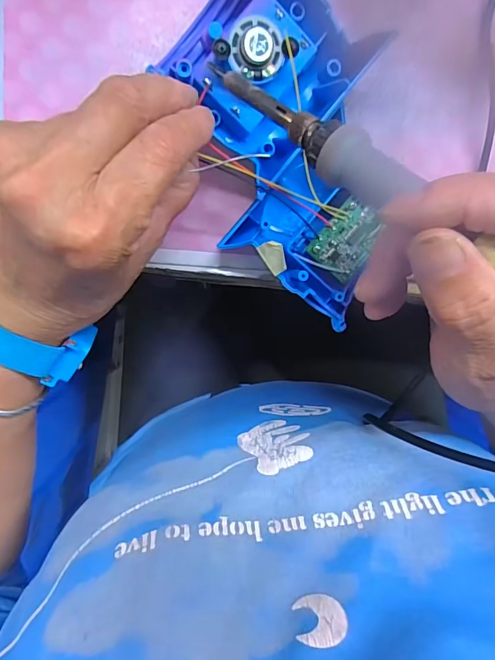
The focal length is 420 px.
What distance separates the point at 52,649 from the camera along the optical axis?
0.169 m

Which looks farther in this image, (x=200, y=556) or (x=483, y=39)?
(x=483, y=39)

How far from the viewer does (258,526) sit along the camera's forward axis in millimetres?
204

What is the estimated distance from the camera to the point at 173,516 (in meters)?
0.204

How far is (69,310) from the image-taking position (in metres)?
0.188

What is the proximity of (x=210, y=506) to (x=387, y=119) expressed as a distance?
0.233 metres

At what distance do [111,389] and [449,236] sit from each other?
0.933 m

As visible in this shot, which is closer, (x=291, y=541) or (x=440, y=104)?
(x=291, y=541)

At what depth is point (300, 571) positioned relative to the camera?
0.616 ft

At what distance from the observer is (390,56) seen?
236mm

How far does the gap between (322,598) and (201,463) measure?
3.73 inches

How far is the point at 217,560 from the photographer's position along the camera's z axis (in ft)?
0.619

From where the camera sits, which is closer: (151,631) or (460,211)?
(460,211)

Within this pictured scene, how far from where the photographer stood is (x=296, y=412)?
0.304 m

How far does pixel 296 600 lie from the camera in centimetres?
17.6

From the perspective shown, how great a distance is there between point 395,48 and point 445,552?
10.17 inches

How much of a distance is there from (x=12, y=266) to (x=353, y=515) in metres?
0.190

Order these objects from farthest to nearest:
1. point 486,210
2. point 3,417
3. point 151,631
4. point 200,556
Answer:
point 3,417, point 200,556, point 151,631, point 486,210

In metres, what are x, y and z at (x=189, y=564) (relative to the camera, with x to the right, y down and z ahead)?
(-0.025, 0.102, 0.185)

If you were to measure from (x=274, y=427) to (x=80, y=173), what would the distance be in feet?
0.648

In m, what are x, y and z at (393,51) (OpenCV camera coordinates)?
(0.081, -0.155, 0.235)

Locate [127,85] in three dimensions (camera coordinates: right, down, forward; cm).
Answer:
(-4.4, -9.0, 15.7)

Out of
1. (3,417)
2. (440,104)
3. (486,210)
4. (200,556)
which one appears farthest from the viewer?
(440,104)
